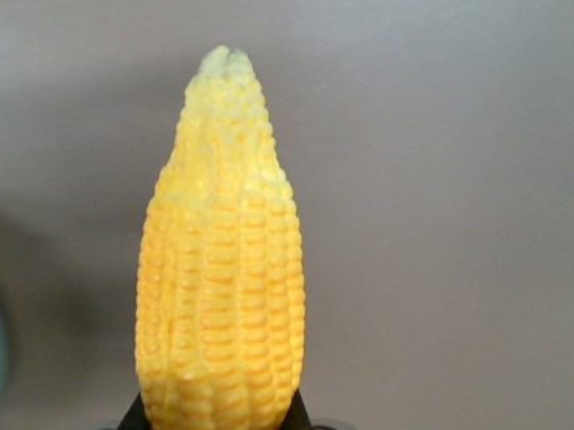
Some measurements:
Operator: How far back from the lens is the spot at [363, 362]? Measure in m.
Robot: ~0.450 metres.
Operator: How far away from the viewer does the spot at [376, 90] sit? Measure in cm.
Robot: ~36.9 centimetres.
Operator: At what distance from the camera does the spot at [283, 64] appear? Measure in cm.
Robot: ~36.3 centimetres.
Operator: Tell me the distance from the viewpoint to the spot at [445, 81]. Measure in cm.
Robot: ~36.7 centimetres.
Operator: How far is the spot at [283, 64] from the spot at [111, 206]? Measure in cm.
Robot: ~17.7 centimetres.
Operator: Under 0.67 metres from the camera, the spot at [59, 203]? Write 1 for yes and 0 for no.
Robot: 1
